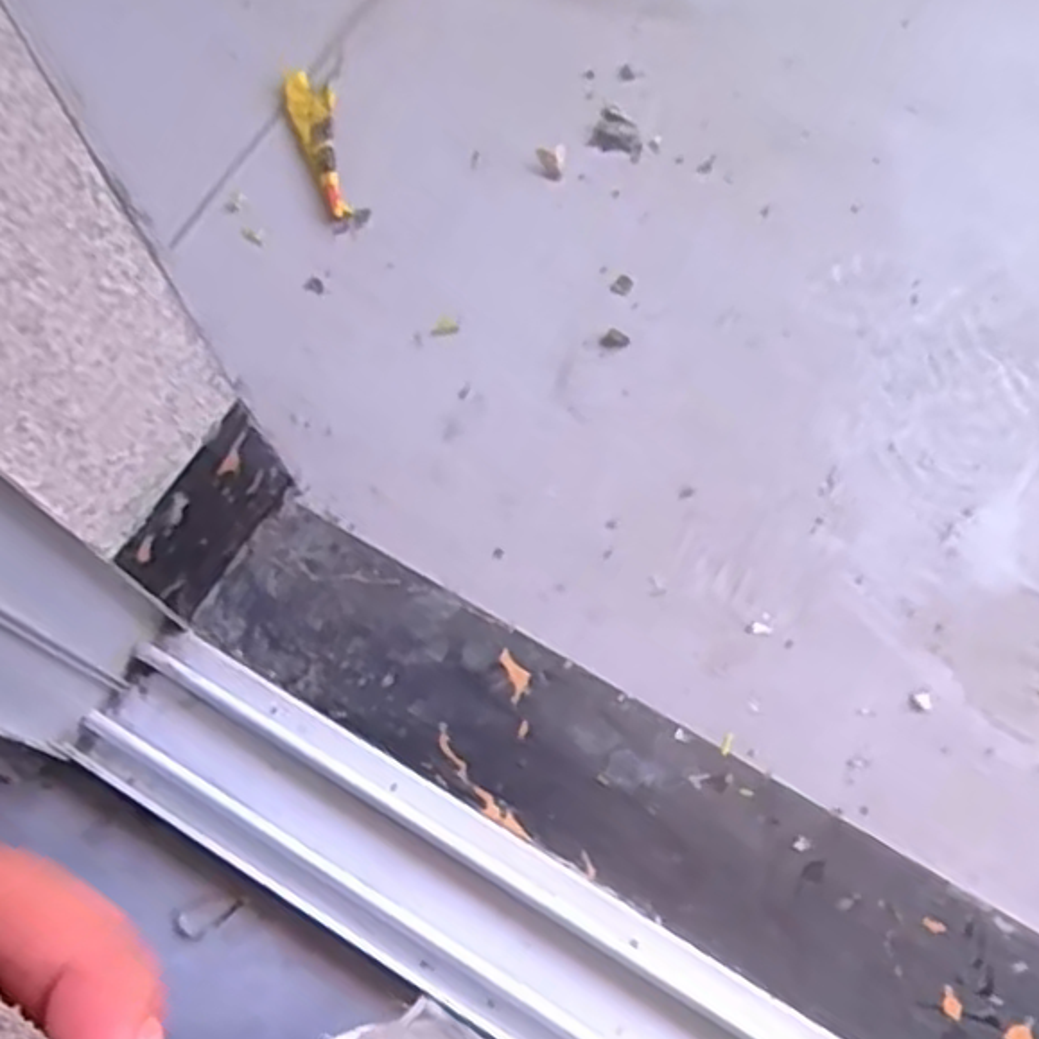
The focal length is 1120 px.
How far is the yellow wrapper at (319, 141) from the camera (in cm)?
64.9
